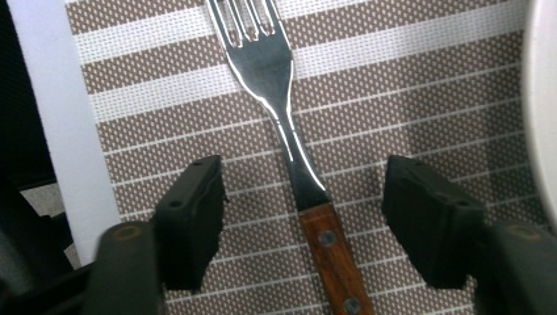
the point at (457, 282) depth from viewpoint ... 6.6 centimetres
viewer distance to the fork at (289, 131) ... 10.9 centimetres
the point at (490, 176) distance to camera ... 11.1 centimetres
